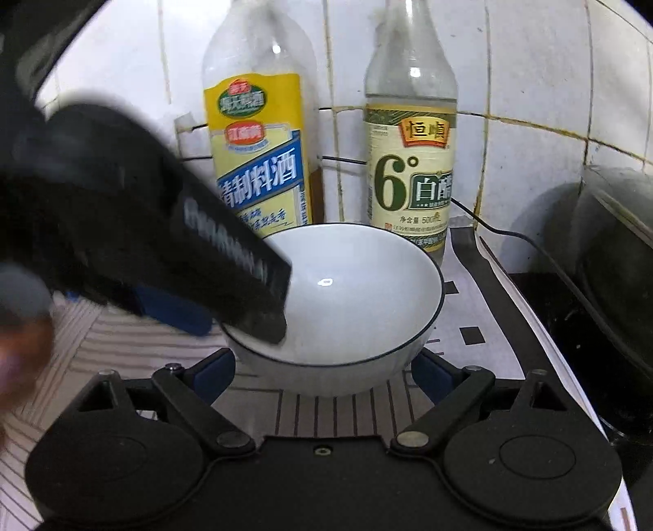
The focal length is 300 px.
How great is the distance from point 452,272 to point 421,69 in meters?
0.166

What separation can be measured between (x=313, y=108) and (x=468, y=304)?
0.639 ft

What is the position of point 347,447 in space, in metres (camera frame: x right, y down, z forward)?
(0.005, 0.034, 0.056)

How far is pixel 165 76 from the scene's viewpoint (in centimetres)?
20.4

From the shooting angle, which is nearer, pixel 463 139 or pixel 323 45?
pixel 323 45

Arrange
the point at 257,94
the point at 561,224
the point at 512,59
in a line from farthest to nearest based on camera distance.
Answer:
the point at 561,224, the point at 512,59, the point at 257,94

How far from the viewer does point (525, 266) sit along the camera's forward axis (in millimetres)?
325

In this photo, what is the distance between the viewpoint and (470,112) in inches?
9.01

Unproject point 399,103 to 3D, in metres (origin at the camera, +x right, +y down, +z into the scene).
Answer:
(0.047, -0.110, 0.159)

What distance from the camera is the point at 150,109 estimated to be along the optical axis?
0.728 feet

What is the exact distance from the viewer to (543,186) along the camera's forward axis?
26.7 cm

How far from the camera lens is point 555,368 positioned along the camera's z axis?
15.6 cm

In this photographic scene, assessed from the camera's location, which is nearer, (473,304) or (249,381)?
(249,381)

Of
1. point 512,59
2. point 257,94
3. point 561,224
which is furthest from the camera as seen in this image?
point 561,224

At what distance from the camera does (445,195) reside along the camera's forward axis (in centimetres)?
19.4

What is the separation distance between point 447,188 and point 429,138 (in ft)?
0.137

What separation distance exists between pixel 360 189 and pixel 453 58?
16.0cm

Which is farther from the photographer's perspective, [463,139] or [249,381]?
[463,139]

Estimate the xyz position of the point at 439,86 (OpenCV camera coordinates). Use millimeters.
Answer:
(73, -122, 150)

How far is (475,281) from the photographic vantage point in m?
0.234

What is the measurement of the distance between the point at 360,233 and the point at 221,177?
0.358 ft

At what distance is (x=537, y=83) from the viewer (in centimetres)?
19.8

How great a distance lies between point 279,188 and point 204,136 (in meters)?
0.120
